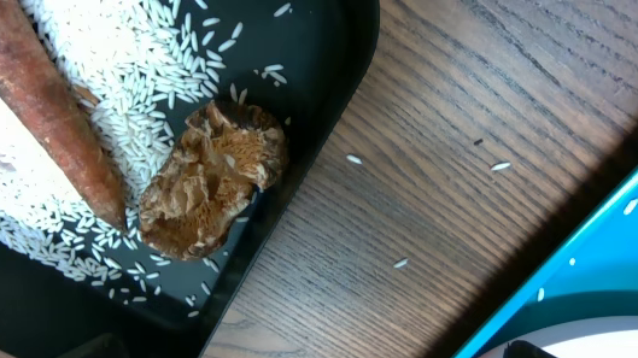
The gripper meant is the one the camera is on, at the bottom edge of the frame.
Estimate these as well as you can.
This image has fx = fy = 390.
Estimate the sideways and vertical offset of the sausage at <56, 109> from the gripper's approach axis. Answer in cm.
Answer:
left: 9.5 cm, up: 4.5 cm
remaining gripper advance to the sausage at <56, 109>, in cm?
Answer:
around 7.6 cm
